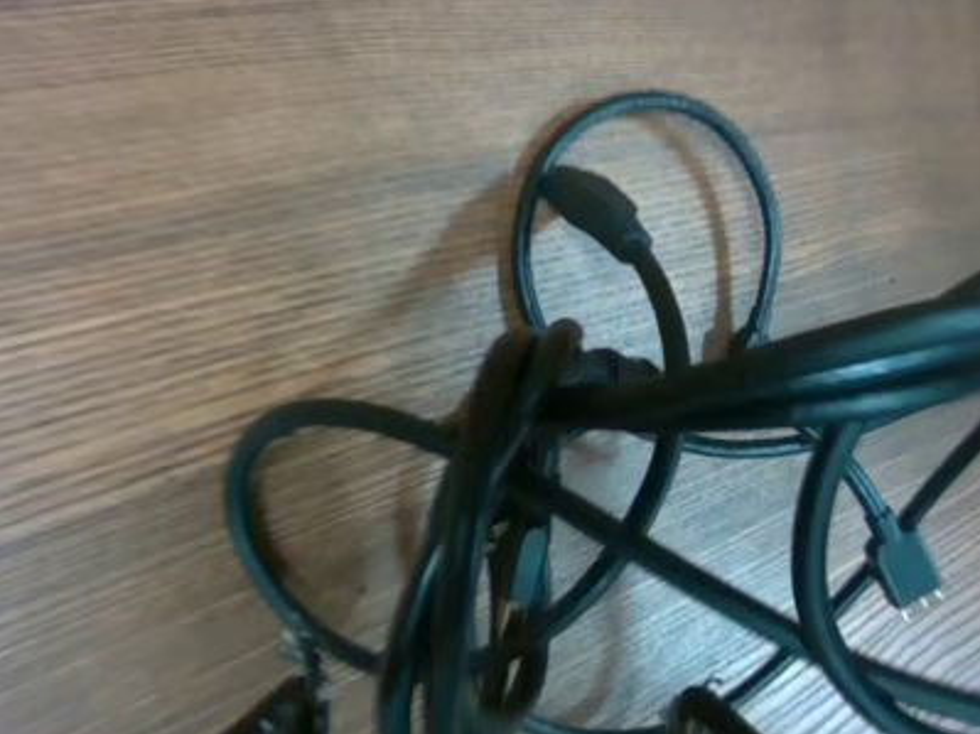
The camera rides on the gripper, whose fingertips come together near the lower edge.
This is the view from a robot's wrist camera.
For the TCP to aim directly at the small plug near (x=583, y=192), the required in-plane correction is 22 millimeters to the right and 34 millimeters up.
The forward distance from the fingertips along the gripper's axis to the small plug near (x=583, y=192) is 171 millimeters.
